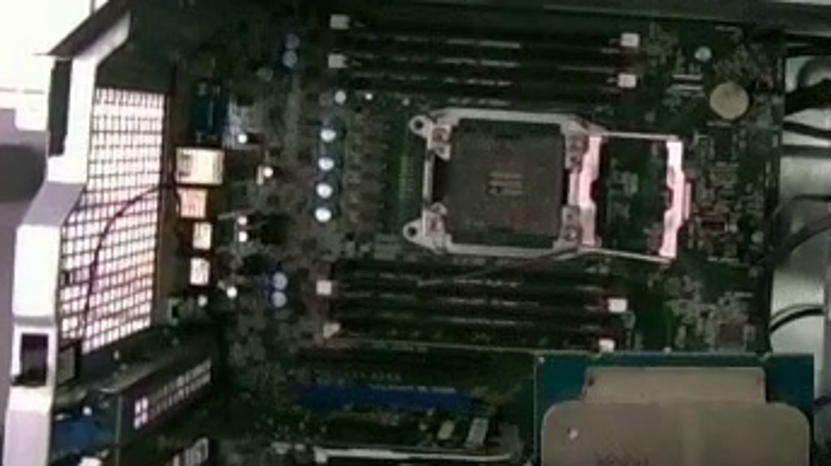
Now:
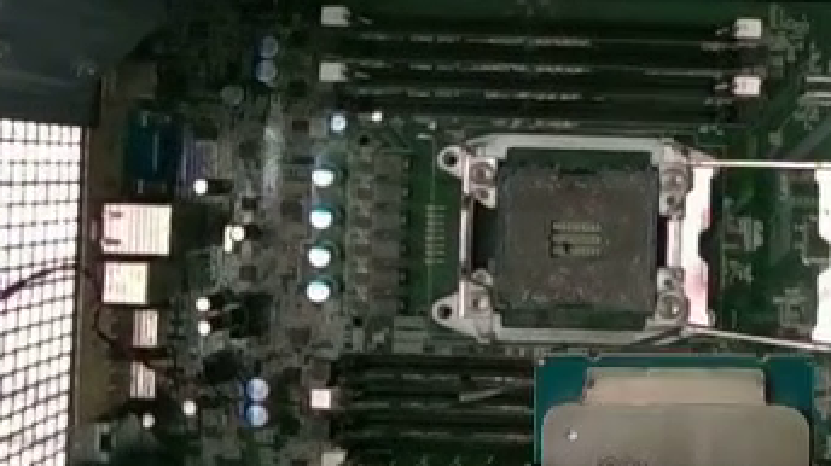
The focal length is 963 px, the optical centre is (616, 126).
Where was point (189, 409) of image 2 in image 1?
[231, 292]
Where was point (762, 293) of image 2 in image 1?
[636, 225]
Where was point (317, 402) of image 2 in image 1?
[321, 289]
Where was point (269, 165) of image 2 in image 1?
[290, 125]
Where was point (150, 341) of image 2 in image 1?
[205, 245]
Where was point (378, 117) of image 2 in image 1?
[368, 94]
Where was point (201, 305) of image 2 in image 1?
[241, 221]
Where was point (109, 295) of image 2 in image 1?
[180, 211]
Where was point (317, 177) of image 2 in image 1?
[324, 134]
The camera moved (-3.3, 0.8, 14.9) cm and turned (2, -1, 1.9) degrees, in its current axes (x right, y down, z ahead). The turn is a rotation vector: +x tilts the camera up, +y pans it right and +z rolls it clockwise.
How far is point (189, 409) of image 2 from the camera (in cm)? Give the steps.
Match in image 1: (231, 292)
Lens distortion: small
Corrected for the turn = (231, 292) rotated by (-2, 1, -1.9) degrees = (254, 338)
Parallax in y = 338 - 409 = -71 px
Pixels from centre = 338 - 126 = 212 px
Depth = (focal length * move down - pixels from centre * move ahead) / parallax = (963 * 0.8 - 212 * 14.9) / (-71) = (770.4 - 3158.8) / (-71) = -2388.4 / (-71) = 33.6 cm
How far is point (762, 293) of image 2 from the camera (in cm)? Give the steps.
Match in image 1: (636, 225)
Lens distortion: small
Corrected for the turn = (636, 225) rotated by (-2, 1, -1.9) degrees = (657, 258)
Parallax in x = 657 - 762 = -105 px
Pixels from centre = 657 - 616 = 41 px
Depth = (focal length * move right - pixels from centre * move ahead) / parallax = (963 * (-3.3) - 41 * 14.9) / (-105) = (-3177.9 - 610.9) / (-105) = -3788.8 / (-105) = 36.1 cm
